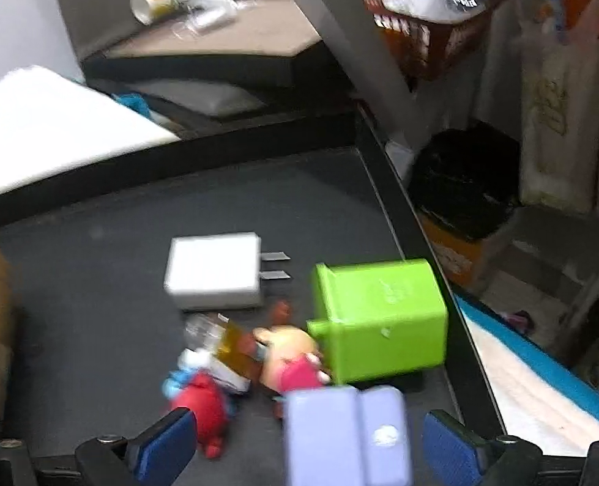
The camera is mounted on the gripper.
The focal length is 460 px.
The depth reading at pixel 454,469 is 4 in.
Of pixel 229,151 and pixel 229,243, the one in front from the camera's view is pixel 229,243.
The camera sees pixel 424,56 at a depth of 18 in.
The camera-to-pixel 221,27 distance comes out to 26 in.
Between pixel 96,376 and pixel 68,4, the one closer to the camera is pixel 96,376.
